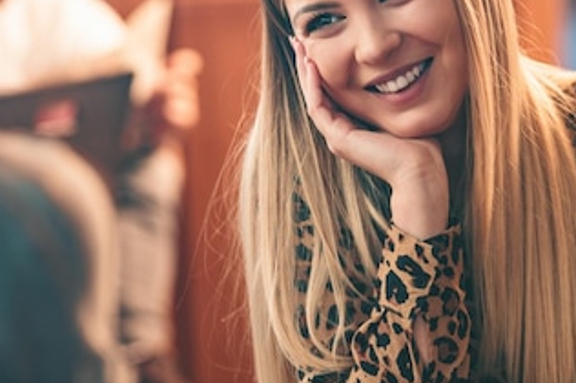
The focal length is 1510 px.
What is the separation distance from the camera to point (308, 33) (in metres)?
1.29

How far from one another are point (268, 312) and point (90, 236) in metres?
0.66

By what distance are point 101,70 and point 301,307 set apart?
5.68 ft

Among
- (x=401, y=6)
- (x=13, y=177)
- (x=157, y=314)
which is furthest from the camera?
(x=157, y=314)

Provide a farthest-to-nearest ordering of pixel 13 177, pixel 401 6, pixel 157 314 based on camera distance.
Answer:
pixel 157 314, pixel 401 6, pixel 13 177

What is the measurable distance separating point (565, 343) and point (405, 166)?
0.21 meters

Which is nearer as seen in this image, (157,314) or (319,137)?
(319,137)

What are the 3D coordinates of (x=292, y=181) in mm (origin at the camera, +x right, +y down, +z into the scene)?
(4, -9, 1353)

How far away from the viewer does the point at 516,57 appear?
132cm

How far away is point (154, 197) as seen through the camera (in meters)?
3.11

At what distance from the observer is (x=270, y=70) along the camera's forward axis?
1349 millimetres

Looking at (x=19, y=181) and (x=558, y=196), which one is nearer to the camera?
(x=19, y=181)

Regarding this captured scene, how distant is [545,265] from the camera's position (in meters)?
1.31

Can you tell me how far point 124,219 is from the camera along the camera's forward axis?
10.2ft

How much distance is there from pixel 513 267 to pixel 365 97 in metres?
0.20

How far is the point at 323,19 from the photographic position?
129 cm

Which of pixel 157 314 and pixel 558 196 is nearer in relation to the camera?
pixel 558 196

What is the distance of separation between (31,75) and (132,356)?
60 centimetres

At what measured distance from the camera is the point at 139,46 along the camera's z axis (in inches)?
121

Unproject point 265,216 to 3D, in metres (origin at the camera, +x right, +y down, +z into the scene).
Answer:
(-0.02, 0.02, 1.35)

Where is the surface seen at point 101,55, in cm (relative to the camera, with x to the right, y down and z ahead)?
(-38, -27, 304)

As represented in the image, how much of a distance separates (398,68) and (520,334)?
26 centimetres

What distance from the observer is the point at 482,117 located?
1291 mm
